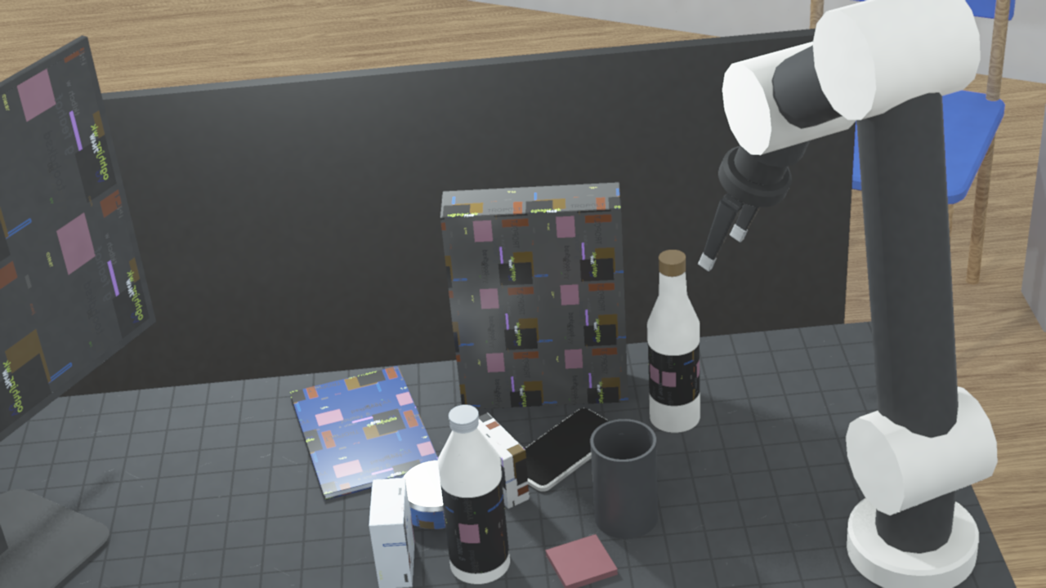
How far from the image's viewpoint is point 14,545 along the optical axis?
1843mm

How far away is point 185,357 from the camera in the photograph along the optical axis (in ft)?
7.979

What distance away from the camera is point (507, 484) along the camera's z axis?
1.833 metres

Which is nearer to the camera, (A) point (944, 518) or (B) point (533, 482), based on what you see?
(A) point (944, 518)

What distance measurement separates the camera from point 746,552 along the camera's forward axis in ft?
5.813

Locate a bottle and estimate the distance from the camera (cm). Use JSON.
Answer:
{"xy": [673, 350], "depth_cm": 187.5}

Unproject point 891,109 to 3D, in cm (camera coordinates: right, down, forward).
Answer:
(33.6, -16.9, 149.1)

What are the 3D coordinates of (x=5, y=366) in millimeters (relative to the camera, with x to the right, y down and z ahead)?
(-554, 77, 1750)

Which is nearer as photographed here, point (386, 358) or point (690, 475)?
point (690, 475)

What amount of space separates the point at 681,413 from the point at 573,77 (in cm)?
53.2

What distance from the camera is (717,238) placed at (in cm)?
191.5

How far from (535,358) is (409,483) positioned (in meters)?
0.228

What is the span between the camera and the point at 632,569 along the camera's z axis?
1.762 m

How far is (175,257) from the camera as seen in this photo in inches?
91.80

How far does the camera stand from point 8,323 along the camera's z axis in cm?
173.8

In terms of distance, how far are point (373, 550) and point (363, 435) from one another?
257 millimetres

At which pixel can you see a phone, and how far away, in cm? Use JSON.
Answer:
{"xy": [561, 449], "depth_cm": 192.0}

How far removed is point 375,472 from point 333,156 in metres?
0.537

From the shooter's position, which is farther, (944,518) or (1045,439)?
(1045,439)
